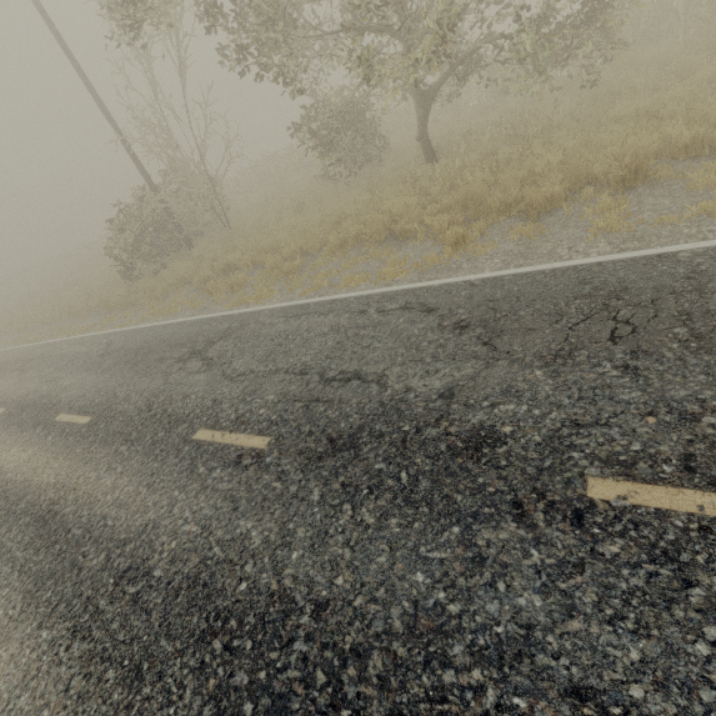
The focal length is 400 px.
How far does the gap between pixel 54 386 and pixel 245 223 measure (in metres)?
10.9

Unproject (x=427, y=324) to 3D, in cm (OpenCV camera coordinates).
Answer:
(99, -47, 568)

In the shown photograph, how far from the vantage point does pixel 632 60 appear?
11914 mm

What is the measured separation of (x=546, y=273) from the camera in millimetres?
5581

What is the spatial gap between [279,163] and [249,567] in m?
24.7

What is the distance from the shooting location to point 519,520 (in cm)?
299

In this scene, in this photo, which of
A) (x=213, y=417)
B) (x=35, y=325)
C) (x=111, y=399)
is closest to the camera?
(x=213, y=417)

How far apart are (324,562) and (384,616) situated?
722 mm

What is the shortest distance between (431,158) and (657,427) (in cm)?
1134

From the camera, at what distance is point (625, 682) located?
2.11 meters

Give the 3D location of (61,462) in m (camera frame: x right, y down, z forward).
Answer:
(-5.11, 1.82, 6.88)

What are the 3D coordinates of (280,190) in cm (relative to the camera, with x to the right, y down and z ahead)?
(-390, -842, 2039)

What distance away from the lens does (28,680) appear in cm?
377

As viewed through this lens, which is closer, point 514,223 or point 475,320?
point 475,320

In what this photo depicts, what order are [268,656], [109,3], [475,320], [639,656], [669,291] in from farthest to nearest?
[109,3]
[475,320]
[669,291]
[268,656]
[639,656]

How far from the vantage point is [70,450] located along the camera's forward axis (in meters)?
7.11

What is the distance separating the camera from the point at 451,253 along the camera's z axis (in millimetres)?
7526

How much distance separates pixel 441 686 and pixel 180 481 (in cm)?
388

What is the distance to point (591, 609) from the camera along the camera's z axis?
2411 millimetres

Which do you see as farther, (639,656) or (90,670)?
(90,670)

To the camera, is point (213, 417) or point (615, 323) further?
point (213, 417)
